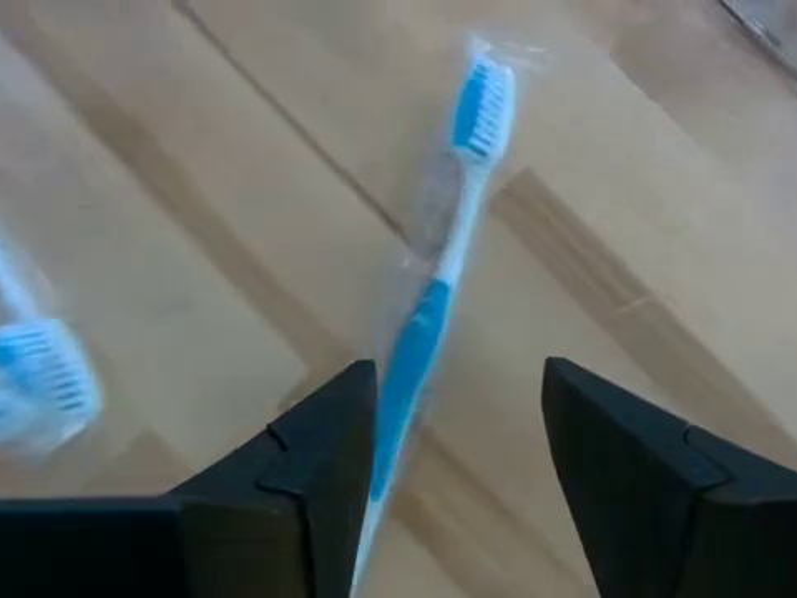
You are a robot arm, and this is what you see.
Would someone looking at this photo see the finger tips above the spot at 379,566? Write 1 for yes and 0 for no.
1
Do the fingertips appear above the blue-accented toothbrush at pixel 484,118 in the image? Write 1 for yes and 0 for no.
0
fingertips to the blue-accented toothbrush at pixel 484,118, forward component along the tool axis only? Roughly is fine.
around 0.06 meters
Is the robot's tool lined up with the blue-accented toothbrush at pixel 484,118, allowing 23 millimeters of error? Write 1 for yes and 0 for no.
0
